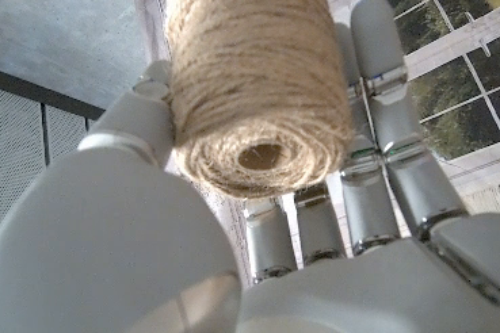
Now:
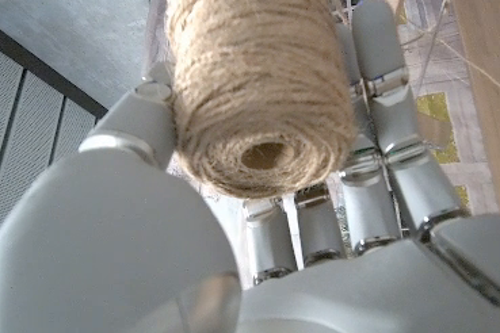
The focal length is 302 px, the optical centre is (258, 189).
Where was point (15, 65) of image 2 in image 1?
[33, 103]
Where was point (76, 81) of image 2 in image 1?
[91, 100]
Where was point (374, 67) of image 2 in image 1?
moved
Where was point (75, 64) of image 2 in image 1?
[83, 82]
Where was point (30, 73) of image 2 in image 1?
[48, 106]
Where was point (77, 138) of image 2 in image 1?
hidden
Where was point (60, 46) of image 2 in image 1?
[64, 69]
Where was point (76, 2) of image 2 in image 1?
[63, 13]
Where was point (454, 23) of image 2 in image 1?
out of view
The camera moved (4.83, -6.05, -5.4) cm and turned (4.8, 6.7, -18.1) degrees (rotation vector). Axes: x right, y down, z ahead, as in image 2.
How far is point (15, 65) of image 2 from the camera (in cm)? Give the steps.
Same point in image 1: (33, 103)
Lens distortion: small, but non-square pixels can throw off triangulation
Estimated depth ≈ 123.5 cm
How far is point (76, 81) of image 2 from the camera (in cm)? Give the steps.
Same point in image 1: (91, 100)
Lens distortion: small, but non-square pixels can throw off triangulation
Estimated depth ≈ 147.5 cm
